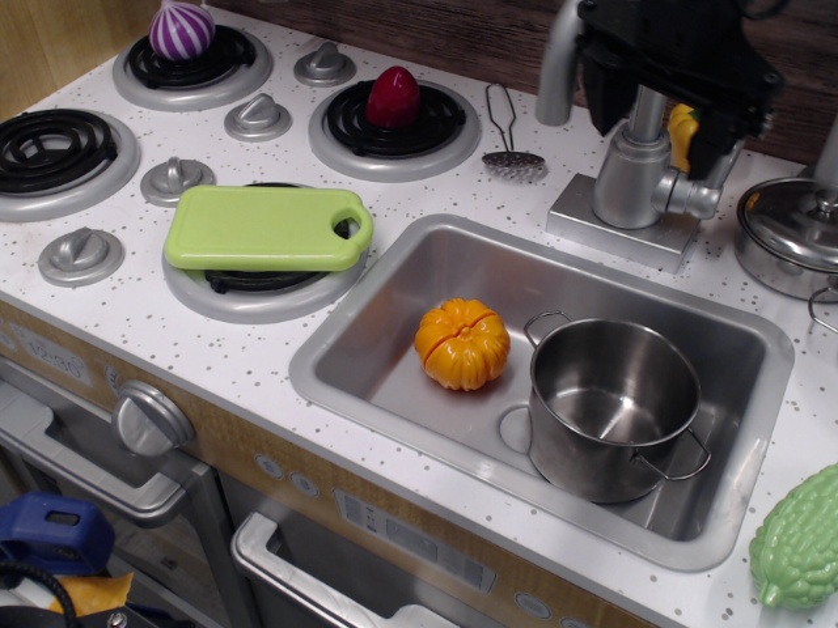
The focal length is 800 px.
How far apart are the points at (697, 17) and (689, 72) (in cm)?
2.7
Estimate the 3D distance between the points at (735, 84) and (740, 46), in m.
0.022
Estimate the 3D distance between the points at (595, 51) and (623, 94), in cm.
3.8
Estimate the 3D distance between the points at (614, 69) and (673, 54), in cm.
4.5
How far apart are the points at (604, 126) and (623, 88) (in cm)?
2.1
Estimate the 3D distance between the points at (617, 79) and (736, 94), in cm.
6.4
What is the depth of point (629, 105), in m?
0.415
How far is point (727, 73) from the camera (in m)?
0.334
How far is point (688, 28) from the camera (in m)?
0.321
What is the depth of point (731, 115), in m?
0.341
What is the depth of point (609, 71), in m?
0.375
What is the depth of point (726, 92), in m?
0.343
